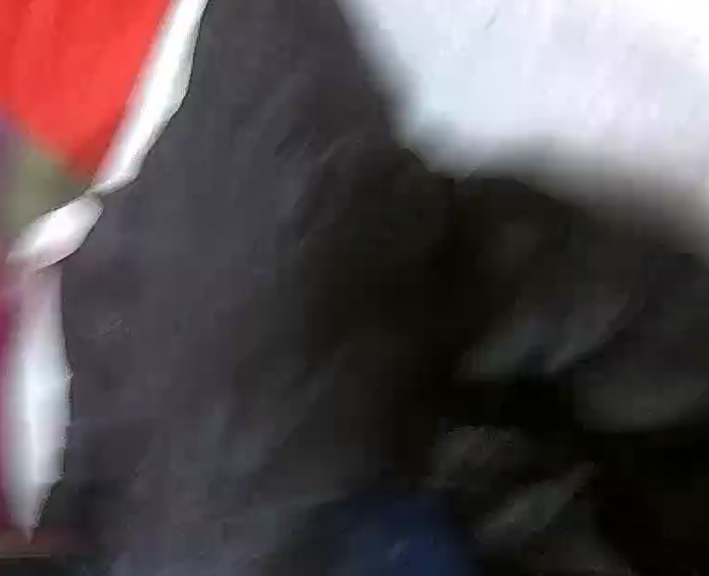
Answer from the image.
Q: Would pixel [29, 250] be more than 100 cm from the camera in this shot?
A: no
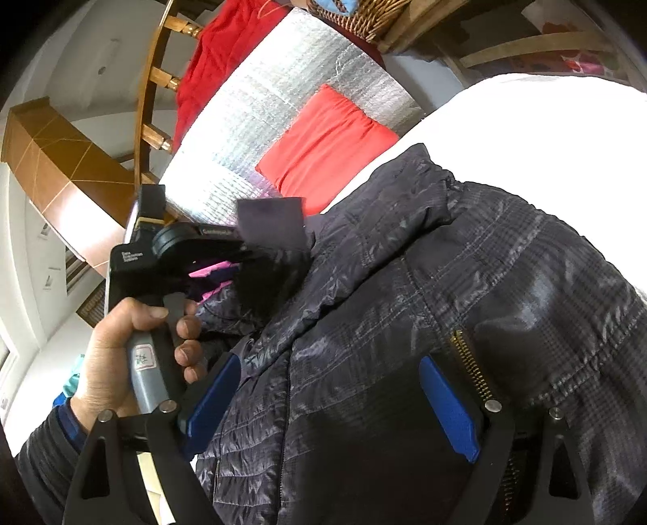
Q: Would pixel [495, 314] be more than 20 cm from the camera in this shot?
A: no
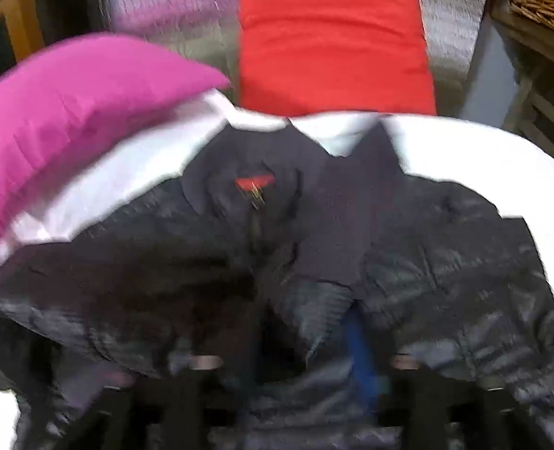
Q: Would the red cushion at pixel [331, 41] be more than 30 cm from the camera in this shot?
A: yes
